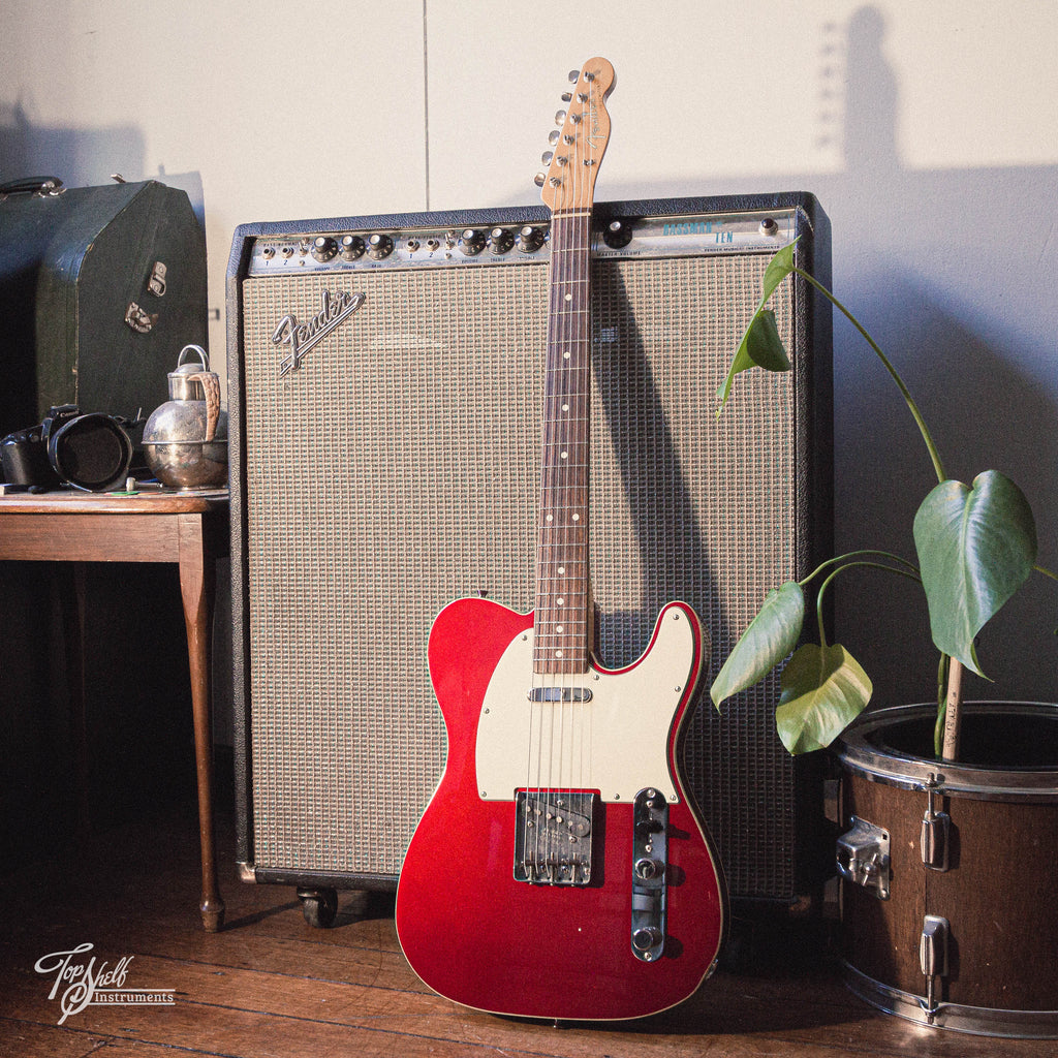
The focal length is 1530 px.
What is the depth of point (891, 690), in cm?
188.8
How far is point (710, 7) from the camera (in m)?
1.912
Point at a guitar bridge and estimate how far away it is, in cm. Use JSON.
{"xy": [554, 837], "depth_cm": 148.2}
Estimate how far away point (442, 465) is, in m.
1.628
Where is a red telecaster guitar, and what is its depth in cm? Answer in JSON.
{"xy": [559, 733], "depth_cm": 150.1}
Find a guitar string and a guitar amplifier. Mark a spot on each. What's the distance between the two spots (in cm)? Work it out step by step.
Guitar string: pixel (560, 510), depth ≈ 154.8 cm
Guitar amplifier: pixel (455, 500), depth ≈ 162.6 cm
Difference across the image ≈ 11.0 cm
Depth difference = 162.6 - 154.8 = 7.8 cm
Total distance = sqrt(difference across the image^2 + depth difference^2) = sqrt(11.0^2 + 7.8^2) = 13.5 cm
